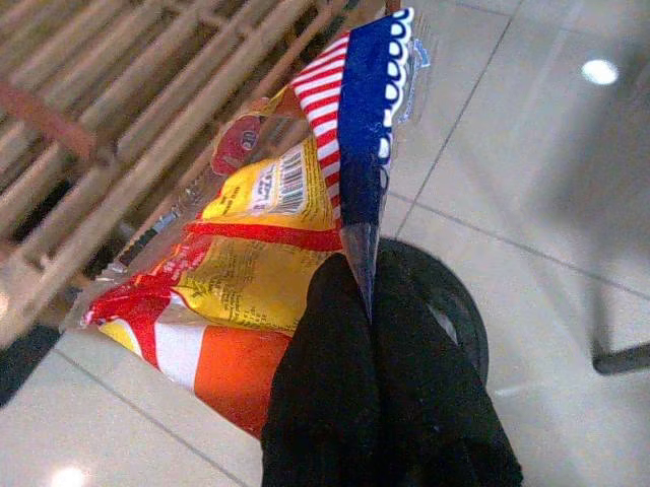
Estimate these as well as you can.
**Question:** 200 millimetres — is the snack wrapper at pixel (274, 233) closer than that to the camera?
**Answer:** yep

**Question:** Are the camera and the spot at pixel (360, 57) separated by more than 170 millimetres?
**Answer:** nope

**Question:** Using depth, how far is the snack wrapper at pixel (274, 233) from the spot at pixel (604, 49)? Roughly is fine. Answer in a sentence.
**Answer:** The segment joining the snack wrapper at pixel (274, 233) and the spot at pixel (604, 49) has a length of 961 millimetres.

**Question:** How far away from the viewer does the spot at pixel (300, 172) sit? Roughly is fine. Tell me briefly.
**Answer:** The depth of the spot at pixel (300, 172) is 142 millimetres.

**Question:** The spot at pixel (133, 50): more than 200 millimetres from the lens or not?
**Answer:** yep

**Question:** Find the depth of the spot at pixel (604, 49). Roughly is fine. Answer in a sentence.
**Answer:** The spot at pixel (604, 49) lies at roughly 816 millimetres from the camera.

